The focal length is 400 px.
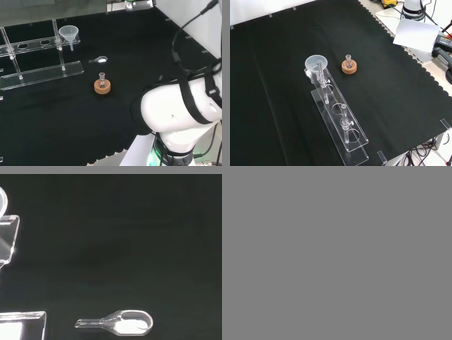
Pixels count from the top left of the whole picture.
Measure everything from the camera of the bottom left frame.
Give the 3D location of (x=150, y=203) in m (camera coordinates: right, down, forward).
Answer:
(0.075, -0.103, 0.773)

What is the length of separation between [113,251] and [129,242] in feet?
0.112

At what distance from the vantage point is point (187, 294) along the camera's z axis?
0.599 m

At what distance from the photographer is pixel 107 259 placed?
66.1cm

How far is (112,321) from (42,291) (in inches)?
5.03

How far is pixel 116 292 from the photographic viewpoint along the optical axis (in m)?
0.606

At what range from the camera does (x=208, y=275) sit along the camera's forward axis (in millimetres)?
626

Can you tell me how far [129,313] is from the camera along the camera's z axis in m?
0.554

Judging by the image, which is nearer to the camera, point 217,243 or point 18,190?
point 217,243

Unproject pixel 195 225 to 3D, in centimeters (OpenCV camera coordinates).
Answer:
(15.3, -5.8, 72.0)

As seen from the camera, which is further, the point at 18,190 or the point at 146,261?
the point at 18,190

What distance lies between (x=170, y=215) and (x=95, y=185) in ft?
0.580

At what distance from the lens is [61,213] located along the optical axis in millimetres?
757

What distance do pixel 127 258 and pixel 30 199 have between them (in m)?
0.250

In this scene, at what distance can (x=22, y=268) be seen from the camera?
65.2cm

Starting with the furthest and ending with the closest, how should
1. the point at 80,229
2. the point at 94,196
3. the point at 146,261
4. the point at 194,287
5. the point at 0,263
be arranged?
the point at 94,196
the point at 80,229
the point at 146,261
the point at 194,287
the point at 0,263

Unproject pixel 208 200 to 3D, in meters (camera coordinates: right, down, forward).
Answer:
(0.188, -0.111, 0.775)

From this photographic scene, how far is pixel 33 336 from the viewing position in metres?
0.552

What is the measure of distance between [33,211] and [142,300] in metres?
0.294

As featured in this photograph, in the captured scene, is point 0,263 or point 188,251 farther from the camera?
point 188,251

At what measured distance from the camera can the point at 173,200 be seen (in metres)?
0.778

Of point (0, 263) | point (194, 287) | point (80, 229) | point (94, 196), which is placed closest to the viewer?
point (0, 263)

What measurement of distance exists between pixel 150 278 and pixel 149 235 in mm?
108
